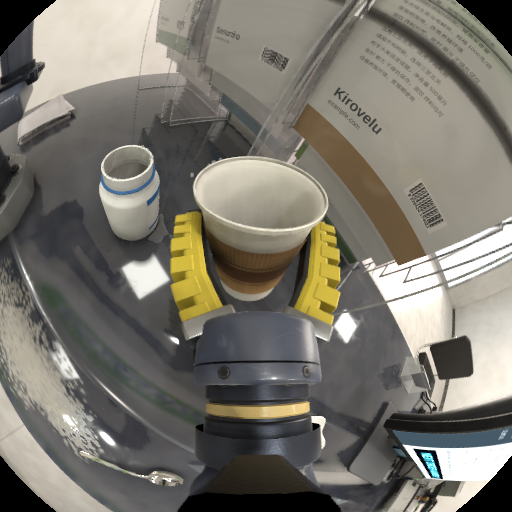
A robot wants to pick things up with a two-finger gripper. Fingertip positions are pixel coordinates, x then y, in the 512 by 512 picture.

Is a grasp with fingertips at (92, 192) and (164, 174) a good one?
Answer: Yes

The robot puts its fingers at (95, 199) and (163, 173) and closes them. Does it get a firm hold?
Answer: Yes

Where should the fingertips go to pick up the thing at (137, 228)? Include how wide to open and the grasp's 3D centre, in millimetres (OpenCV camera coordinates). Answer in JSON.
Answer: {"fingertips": [[90, 190], [166, 174]], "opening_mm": 90, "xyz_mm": [-138, -81, 170]}

